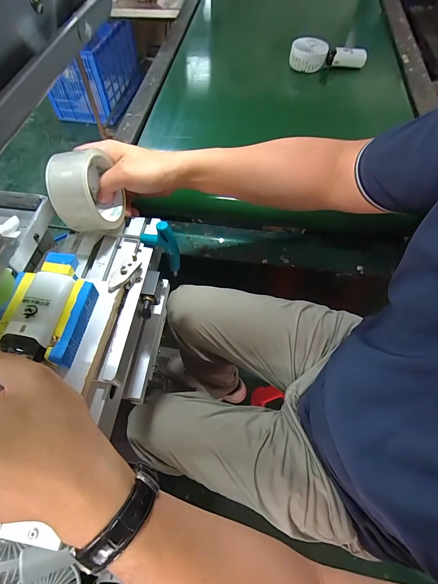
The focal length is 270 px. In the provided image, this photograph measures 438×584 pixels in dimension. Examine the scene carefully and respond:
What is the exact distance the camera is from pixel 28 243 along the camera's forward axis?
32.3cm

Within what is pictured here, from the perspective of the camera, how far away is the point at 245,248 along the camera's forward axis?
0.671 metres

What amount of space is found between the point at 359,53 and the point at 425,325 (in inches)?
33.74

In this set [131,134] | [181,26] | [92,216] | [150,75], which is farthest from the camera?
[181,26]

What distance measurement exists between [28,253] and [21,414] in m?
0.232

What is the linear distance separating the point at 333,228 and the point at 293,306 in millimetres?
252

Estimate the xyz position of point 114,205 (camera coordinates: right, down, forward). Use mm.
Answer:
(-151, -118, 385)

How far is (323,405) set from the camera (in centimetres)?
41.6

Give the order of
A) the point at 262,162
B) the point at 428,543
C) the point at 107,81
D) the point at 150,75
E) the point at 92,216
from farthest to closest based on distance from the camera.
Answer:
1. the point at 107,81
2. the point at 150,75
3. the point at 262,162
4. the point at 92,216
5. the point at 428,543

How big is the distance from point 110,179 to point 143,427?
394mm

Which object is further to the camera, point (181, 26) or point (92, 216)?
point (181, 26)

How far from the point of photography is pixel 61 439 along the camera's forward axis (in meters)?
0.157

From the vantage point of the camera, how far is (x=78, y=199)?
0.321 metres

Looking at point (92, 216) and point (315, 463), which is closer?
point (92, 216)

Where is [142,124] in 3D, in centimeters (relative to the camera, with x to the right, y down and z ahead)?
(-18.6, -38.2, 66.2)

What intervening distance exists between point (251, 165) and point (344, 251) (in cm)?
35.7

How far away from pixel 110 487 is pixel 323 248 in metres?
0.627

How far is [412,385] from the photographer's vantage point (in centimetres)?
24.5

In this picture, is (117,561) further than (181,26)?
No

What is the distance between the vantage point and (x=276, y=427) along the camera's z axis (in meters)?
0.468

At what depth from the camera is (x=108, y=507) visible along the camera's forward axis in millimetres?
152

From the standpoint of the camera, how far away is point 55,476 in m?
0.147

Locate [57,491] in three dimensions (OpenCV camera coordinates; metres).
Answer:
(-0.100, 0.123, 0.146)
